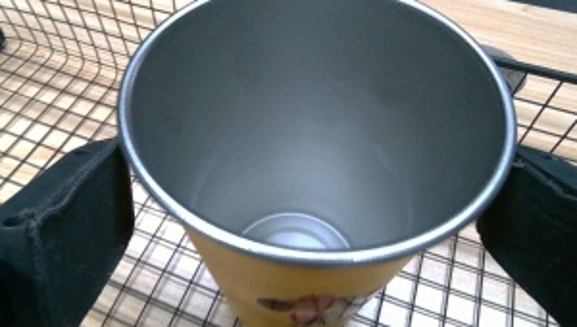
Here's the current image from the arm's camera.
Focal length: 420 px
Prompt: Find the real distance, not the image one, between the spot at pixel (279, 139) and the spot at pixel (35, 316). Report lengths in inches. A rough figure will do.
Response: That's roughly 4in.

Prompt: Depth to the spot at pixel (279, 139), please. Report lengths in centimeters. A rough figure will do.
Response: The depth is 14cm.

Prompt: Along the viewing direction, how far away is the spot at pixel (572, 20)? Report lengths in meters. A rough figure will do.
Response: The spot at pixel (572, 20) sits about 0.30m away.

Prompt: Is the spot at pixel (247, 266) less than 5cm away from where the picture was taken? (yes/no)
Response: No

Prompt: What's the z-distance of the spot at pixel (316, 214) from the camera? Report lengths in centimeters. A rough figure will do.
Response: The camera is 17cm from the spot at pixel (316, 214).

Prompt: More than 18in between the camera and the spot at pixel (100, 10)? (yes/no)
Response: No

